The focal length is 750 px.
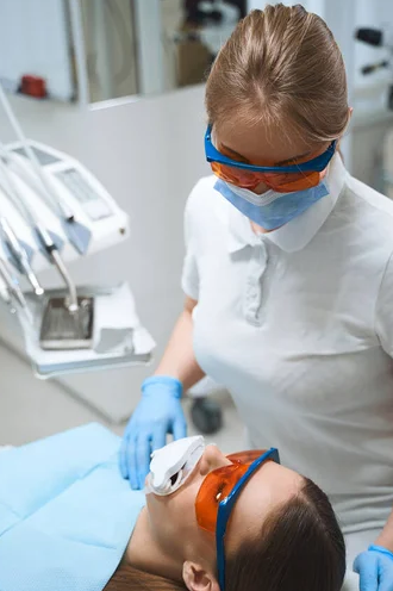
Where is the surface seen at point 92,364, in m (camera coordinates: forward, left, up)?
(1.25, 0.18, -0.12)

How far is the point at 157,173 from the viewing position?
230 cm

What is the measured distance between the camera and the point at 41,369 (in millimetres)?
1233

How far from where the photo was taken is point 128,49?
83.1 inches

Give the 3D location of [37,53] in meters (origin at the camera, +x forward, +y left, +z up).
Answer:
(1.89, 0.40, 0.61)

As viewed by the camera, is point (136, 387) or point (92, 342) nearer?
point (92, 342)

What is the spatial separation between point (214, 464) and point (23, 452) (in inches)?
16.9

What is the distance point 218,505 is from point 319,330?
1.05 feet

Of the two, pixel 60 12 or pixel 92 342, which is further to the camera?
pixel 60 12

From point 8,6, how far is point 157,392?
3.49 feet

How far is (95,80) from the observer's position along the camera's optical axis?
204cm

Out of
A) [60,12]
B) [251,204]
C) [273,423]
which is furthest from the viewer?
[60,12]

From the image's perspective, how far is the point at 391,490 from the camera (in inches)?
51.3

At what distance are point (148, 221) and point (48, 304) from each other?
1.01 meters

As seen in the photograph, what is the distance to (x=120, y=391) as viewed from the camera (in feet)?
8.07

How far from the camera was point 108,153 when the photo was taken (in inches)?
84.9

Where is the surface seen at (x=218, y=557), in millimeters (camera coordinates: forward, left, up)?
(1092, -32, -383)

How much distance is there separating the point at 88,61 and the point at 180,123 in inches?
15.8

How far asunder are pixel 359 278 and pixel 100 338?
0.45 m

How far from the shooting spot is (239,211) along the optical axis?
4.02 feet

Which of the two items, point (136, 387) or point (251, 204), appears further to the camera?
point (136, 387)

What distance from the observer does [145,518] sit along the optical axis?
1.25m

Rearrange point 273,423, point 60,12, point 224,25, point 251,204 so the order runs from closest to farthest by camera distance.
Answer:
point 251,204 < point 273,423 < point 60,12 < point 224,25
